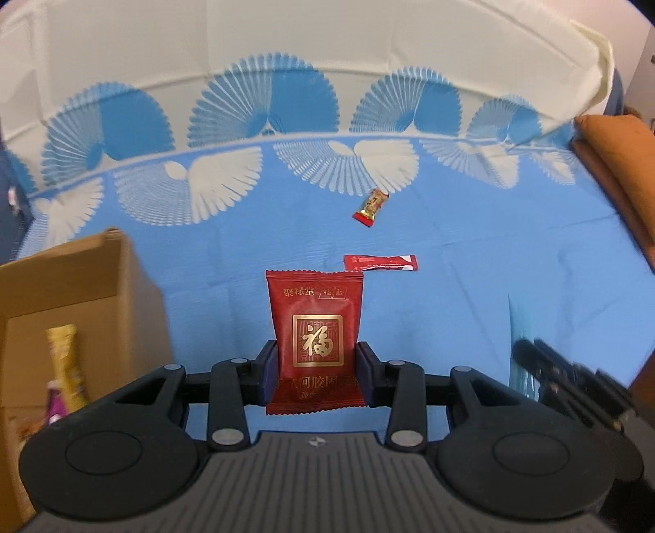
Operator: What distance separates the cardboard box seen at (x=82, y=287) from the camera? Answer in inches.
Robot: Depth: 11 in.
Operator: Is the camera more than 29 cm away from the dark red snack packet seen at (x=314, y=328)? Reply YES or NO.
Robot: NO
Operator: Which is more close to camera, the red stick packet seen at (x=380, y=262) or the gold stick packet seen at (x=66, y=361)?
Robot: The gold stick packet, I think.
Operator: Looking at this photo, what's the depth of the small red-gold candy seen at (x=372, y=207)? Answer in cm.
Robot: Looks like 44 cm.
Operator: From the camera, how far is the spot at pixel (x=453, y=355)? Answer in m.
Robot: About 0.34 m from the camera.
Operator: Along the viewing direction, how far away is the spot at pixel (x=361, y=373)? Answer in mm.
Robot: That's 124 mm.
